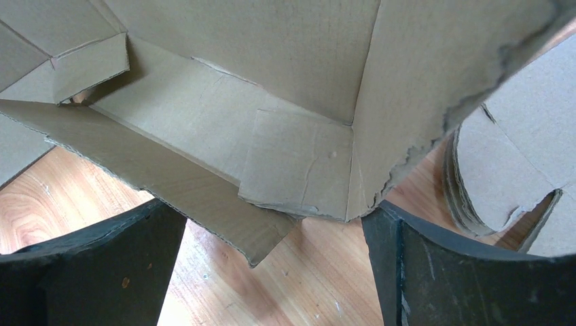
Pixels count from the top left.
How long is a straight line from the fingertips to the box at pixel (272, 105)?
approximately 2.1 inches
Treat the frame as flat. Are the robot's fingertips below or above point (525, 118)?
below
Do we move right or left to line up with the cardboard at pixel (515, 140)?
right
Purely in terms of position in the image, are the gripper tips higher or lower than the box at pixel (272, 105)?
lower
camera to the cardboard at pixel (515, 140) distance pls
approximately 5.9 inches
